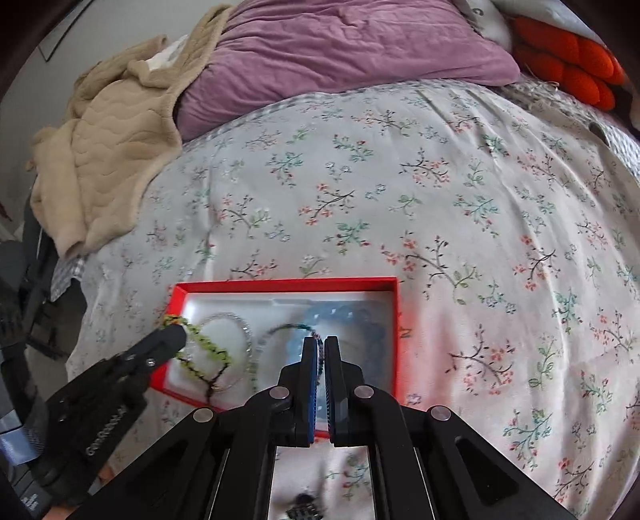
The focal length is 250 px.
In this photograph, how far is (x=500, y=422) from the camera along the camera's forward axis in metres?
0.116

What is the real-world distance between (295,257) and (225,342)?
102mm

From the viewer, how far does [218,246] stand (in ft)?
0.885

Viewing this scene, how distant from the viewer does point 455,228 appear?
0.194 meters

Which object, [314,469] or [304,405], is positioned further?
[314,469]

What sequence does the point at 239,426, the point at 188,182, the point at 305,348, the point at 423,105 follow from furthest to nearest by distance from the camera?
the point at 188,182, the point at 423,105, the point at 305,348, the point at 239,426

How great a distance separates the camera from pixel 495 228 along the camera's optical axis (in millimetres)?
182

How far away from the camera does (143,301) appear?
26.6 centimetres

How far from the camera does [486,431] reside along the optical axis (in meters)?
0.117

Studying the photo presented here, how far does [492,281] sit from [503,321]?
1.36 inches

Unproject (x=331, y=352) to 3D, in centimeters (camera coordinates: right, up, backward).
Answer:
(0.5, -3.2, -10.6)

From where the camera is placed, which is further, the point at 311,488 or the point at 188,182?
the point at 188,182

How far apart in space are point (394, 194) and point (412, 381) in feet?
0.579

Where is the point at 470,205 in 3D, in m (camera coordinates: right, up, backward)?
(0.144, 0.073, -0.198)

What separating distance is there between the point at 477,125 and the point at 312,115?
8.93 inches

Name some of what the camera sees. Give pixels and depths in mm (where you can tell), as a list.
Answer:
- blue beads [340,312]: 155 mm
- thin dark teal bead bracelet [280,330]
- silver bracelet [240,320]

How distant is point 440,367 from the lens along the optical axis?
0.153m

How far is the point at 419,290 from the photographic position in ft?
0.601
